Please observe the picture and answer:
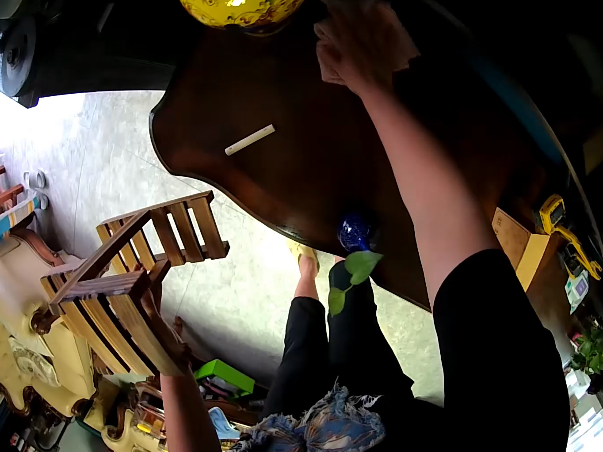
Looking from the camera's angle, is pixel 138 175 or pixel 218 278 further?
pixel 218 278

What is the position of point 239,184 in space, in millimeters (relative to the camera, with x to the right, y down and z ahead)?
(-118, -80, 507)

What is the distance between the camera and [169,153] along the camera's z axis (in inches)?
19.01

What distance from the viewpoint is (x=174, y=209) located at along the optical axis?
40.0cm

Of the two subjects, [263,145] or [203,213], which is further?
[263,145]

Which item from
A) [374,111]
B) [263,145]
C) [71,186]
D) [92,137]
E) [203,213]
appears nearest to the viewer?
[374,111]

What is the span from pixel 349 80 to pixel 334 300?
34.5 cm

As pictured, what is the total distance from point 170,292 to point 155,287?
1051 millimetres

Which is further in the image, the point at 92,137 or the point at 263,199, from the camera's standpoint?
the point at 92,137

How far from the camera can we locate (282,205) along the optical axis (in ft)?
1.724

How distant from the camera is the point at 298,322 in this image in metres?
0.814

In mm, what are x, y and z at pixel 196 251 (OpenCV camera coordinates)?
(-176, 42, 433)

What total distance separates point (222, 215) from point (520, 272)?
1046 millimetres

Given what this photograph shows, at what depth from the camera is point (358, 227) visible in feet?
1.610

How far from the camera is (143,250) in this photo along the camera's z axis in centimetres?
42.7

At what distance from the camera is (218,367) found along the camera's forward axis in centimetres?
118.2

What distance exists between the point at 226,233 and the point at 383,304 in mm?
823

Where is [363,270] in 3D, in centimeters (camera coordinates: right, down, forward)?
(7.5, 5.4, 31.9)

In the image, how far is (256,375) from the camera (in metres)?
1.489

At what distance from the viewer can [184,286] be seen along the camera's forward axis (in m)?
1.259

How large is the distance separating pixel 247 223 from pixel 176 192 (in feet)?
1.126

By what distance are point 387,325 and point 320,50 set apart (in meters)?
1.324

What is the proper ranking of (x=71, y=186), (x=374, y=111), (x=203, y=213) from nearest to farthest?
(x=374, y=111), (x=203, y=213), (x=71, y=186)
